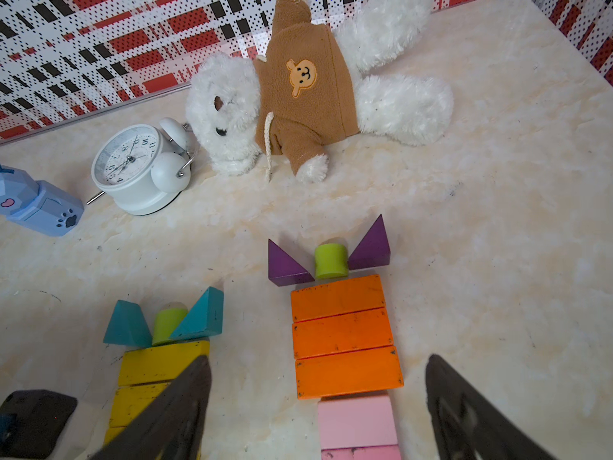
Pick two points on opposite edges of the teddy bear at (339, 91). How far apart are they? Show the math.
Physical size: about 29.8 cm
Opposite edges: (188, 91), (451, 91)
Apparent size = 451 - 188 = 263 px
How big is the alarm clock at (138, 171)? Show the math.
Physical size: about 12.4 cm
Opposite edges: (112, 197), (183, 128)
Apparent size = sqrt((183 - 112)^2 + (197 - 128)^2) = 99 px
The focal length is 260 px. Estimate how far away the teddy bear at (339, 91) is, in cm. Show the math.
Distance from the camera = focal length * physical size / apparent size = 260 * 29.8 / 263 = 29.5 cm
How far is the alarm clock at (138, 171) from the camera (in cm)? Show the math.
Distance from the camera = focal length * physical size / apparent size = 260 * 12.4 / 99 = 32.6 cm
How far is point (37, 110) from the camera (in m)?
0.534
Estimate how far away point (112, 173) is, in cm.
34.8
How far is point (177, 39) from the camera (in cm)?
46.1
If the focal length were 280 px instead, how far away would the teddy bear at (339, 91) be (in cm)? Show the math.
Distance from the camera = focal length * physical size / apparent size = 280 * 29.8 / 263 = 31.7 cm
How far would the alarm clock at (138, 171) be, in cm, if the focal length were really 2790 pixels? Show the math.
Distance from the camera = focal length * physical size / apparent size = 2790 * 12.4 / 99 = 349.5 cm
